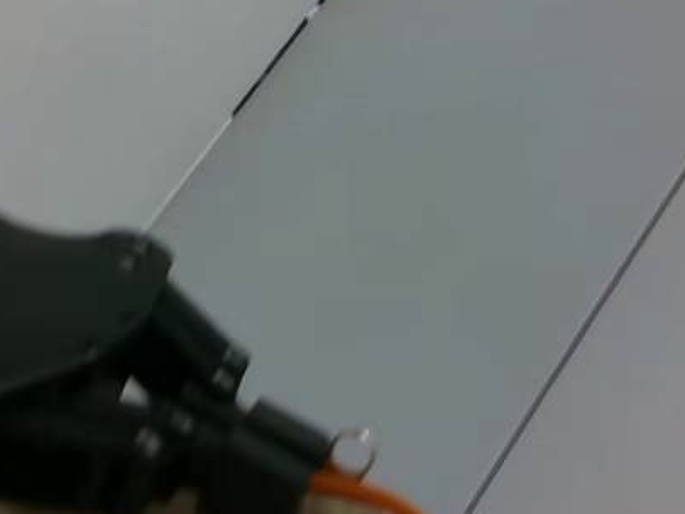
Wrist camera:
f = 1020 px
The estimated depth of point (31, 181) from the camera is 76.7 centimetres.
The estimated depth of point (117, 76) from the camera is 78.7 centimetres.
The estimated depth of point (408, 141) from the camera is 72.9 centimetres.
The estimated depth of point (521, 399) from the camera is 56.3 centimetres.
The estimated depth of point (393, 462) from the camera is 58.4 centimetres.
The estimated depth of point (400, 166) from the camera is 71.9 centimetres.
